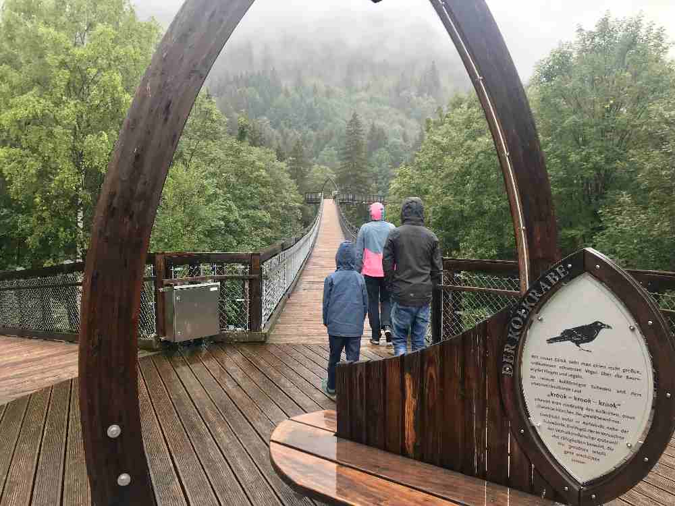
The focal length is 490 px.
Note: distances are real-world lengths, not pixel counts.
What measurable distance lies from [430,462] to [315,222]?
2639 cm

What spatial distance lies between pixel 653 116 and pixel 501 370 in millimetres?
16171

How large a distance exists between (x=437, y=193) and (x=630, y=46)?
930 centimetres

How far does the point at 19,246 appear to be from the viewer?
56.0ft

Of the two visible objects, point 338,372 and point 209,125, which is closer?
point 338,372

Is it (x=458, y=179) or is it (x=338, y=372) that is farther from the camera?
(x=458, y=179)

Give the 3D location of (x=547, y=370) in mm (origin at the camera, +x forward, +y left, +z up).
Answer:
(1625, -695, -390)

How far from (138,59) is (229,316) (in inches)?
427

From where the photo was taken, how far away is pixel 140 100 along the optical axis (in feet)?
5.62

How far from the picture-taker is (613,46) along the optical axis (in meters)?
18.5

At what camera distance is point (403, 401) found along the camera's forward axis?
6.74ft

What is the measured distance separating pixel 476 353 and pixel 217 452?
1.76 m

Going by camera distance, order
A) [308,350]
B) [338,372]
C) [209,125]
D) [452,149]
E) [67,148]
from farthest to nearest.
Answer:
1. [452,149]
2. [209,125]
3. [67,148]
4. [308,350]
5. [338,372]

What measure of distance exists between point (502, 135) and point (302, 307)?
19.8ft

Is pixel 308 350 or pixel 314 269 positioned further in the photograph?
pixel 314 269

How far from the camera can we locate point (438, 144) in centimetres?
2622

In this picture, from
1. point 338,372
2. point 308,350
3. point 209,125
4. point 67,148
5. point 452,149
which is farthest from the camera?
point 452,149

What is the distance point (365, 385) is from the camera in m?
2.20

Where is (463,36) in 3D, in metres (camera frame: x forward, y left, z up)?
(2.08, -0.53, 0.92)

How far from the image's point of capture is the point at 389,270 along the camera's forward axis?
3.86 metres

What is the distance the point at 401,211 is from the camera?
3908 mm

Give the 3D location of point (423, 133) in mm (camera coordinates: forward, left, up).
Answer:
(63906, -11216, 15527)

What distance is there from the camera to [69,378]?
13.9ft
